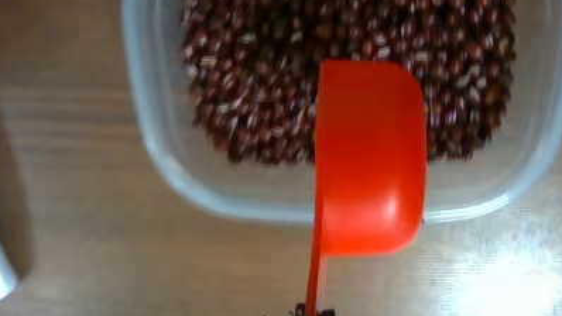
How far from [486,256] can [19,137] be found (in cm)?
28.2

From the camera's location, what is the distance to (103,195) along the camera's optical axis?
283 mm

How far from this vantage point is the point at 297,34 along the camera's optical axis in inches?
7.27

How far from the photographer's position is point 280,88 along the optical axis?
19.1 centimetres

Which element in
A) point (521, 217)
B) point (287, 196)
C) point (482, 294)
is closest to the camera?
point (287, 196)

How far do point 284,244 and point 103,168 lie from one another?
0.12 m

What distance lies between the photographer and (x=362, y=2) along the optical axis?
0.591ft

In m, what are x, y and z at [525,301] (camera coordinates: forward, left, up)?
(0.269, -0.153, -0.090)

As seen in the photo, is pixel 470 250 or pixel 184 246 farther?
pixel 184 246

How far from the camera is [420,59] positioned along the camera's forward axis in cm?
18.2

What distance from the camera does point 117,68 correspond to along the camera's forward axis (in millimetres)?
255

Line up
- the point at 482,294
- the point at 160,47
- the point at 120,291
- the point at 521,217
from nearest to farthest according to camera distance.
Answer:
the point at 160,47, the point at 521,217, the point at 482,294, the point at 120,291

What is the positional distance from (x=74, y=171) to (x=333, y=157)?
0.22 metres

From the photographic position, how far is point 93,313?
317mm

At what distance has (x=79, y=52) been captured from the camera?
25.5 cm

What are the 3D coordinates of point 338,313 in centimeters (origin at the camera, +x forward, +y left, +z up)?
(29.1, -3.7, -10.1)

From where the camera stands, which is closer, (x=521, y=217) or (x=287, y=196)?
(x=287, y=196)

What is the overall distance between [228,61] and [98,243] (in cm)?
16.8

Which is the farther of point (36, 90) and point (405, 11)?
point (36, 90)

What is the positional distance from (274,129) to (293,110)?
0.01 meters

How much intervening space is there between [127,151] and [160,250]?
66mm

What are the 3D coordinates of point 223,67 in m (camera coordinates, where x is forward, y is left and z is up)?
(0.191, 0.023, 0.037)

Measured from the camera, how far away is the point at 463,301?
0.28m
